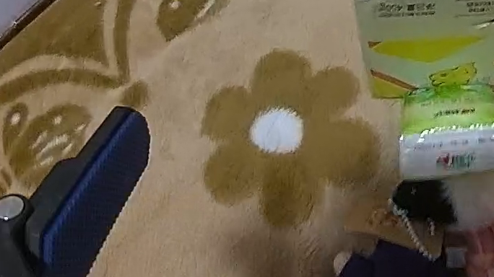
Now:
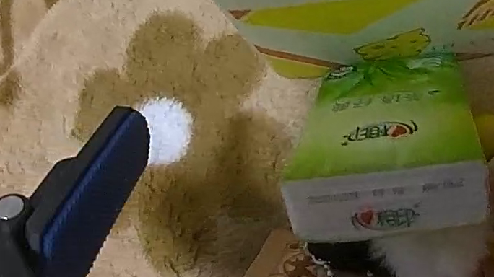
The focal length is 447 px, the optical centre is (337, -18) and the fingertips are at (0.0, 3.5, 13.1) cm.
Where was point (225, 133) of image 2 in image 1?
[329, 133]
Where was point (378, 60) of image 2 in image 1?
[441, 86]
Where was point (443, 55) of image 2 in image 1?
[482, 85]
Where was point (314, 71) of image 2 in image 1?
[398, 91]
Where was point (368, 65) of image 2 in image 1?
[435, 88]
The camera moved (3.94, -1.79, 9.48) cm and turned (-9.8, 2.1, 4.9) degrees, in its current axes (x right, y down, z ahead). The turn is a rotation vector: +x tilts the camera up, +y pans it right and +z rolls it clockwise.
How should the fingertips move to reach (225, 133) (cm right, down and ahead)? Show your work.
Match in image 1: (329, 133)
Lens distortion: too large to triangulate
Depth by eye ~ 17.8 cm
Right of the camera ~ -4.8 cm
Down from the camera ~ 6.5 cm
Offset = (right, down, depth) - fingertips = (-4.8, 6.5, 17.8) - (0.0, 3.5, 13.1) = (-4.8, 3.0, 4.7) cm
Would the fingertips close on that exact spot? no
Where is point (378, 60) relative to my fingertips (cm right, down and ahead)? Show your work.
Match in image 1: (441, 86)
Lens distortion: small
Without the rotation = (441, 86) rotated by (9.8, -2.1, -4.9) degrees = (427, -1)
Parallax in y = -1 - 60 = -61 px
Pixels from centre = -1 - (-18) = 17 px
Depth = (focal length * move down - pixels from centre * move ahead) / parallax = (447 * (-1.79) - 17 * 9.48) / (-61) = (-800.13 - 161.16) / (-61) = -961.29 / (-61) = 15.8 cm
Right of the camera = (x - centre x) * depth / focal length = (378 - 337) * 15.8 / 447 = 1.4 cm
Down from the camera = (y - centre y) * depth / focal length = (60 - (-18)) * 15.8 / 447 = 2.8 cm
Offset = (right, down, depth) - fingertips = (1.4, 2.8, 15.8) - (0.0, 3.5, 13.1) = (1.4, -0.7, 2.7) cm
Would the fingertips close on that exact spot? no
